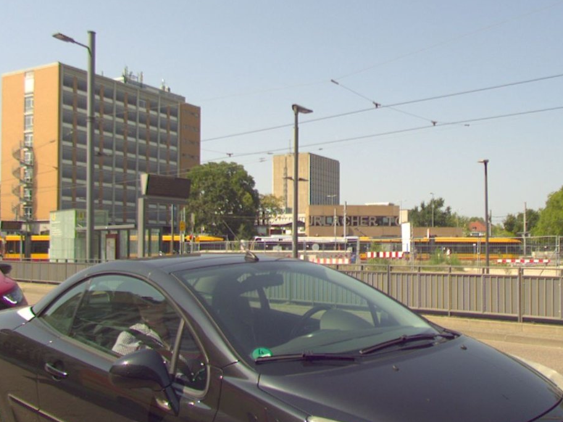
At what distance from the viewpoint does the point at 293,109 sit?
48.7 feet

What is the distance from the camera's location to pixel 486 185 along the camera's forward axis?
22205 millimetres

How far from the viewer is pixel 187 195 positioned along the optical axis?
20.5 metres

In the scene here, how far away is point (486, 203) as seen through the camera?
22.3 meters

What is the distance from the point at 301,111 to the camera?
49.1 ft

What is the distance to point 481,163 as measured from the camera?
2229 cm

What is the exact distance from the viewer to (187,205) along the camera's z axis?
20.6 m
